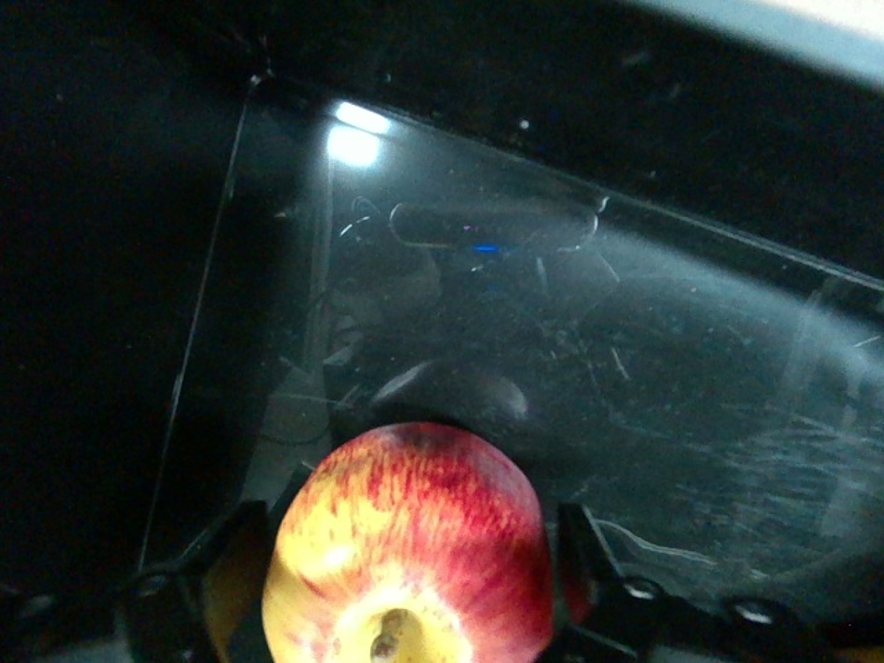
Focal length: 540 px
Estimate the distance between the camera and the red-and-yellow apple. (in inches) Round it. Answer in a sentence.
I'd estimate 4 inches.

